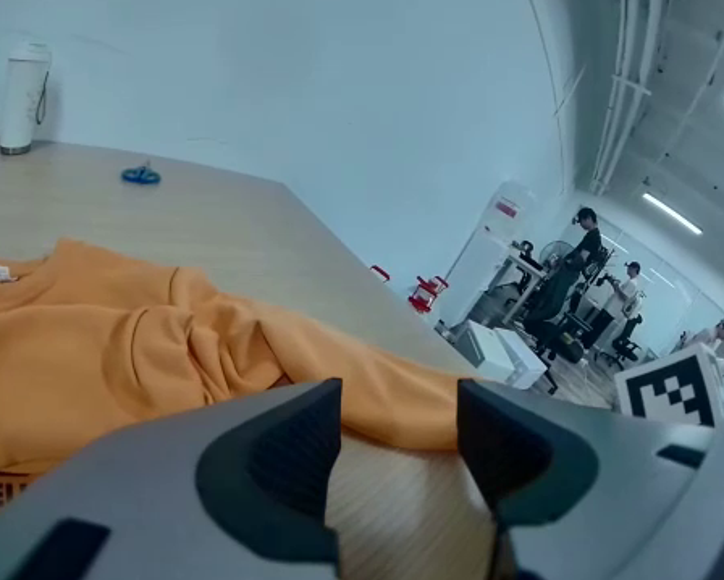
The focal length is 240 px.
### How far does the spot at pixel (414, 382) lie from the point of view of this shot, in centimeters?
22.9

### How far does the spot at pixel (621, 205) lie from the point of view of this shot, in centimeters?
294.9

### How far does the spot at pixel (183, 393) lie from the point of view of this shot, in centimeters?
14.1

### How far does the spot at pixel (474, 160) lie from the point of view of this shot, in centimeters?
119.5

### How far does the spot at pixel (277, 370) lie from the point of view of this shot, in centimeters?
17.7

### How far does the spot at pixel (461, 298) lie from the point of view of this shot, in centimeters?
190.1

